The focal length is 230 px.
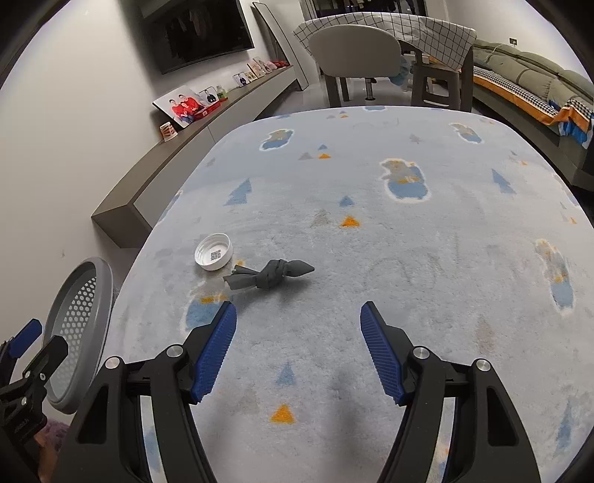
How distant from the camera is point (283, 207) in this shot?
0.246m

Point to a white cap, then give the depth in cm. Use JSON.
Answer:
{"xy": [214, 252], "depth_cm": 22.5}

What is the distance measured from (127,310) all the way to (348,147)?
0.362m

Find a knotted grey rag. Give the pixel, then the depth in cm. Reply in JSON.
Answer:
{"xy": [273, 279], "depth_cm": 17.8}

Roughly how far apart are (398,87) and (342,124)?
2.696 metres

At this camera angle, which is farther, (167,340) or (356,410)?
(167,340)

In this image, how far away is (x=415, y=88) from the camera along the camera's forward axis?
3.135ft

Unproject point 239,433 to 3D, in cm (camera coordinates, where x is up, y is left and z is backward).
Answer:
(-12.4, 4.0, -11.7)

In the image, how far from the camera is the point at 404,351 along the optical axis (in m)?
0.076

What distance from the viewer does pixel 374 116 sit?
36.6cm

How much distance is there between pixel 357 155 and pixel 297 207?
0.405ft

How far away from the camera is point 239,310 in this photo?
0.179 metres

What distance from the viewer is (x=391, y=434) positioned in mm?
99

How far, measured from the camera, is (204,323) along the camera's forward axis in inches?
6.98

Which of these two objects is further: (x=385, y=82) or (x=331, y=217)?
(x=385, y=82)

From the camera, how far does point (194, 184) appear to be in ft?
1.104

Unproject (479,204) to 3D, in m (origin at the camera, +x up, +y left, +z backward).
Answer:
(0.054, -0.200, -0.188)

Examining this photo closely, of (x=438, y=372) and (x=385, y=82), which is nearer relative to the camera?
(x=438, y=372)

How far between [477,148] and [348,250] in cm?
30.1

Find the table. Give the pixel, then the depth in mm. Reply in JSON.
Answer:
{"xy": [427, 260], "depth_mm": 168}
